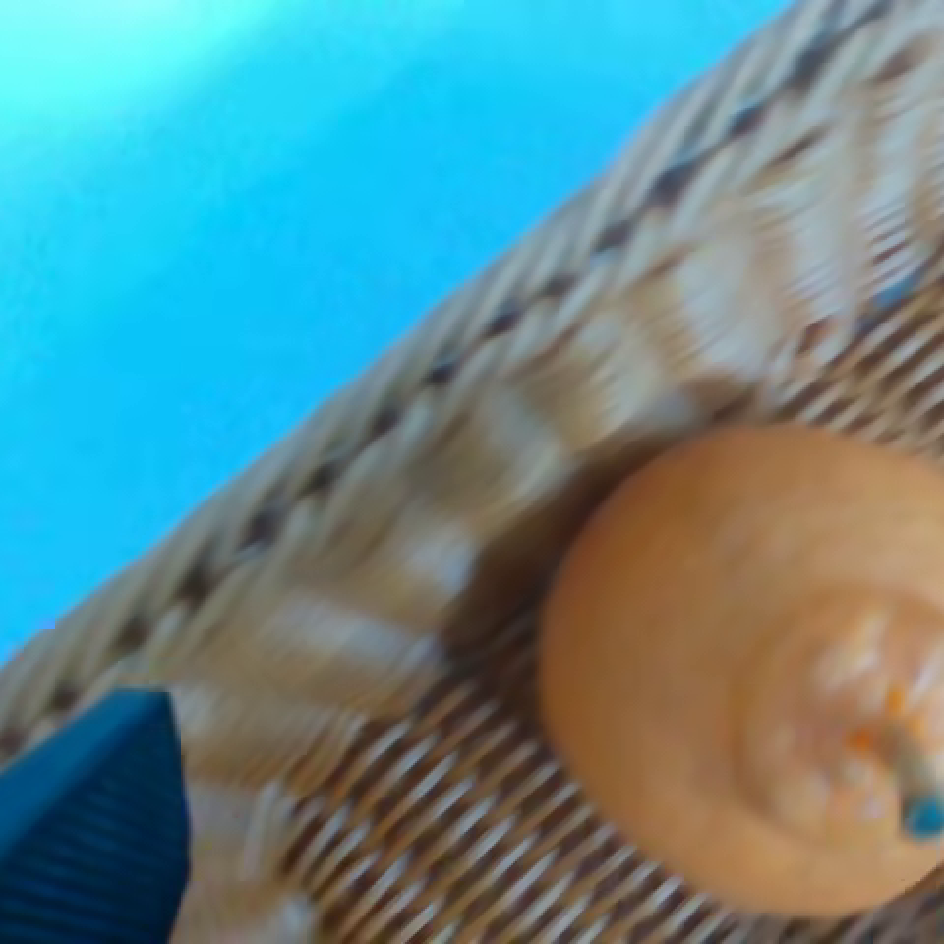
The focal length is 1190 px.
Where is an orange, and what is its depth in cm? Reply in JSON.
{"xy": [775, 669], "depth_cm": 17.1}
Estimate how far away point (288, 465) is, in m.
0.159
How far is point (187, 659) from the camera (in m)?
0.164
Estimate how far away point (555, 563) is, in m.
0.232
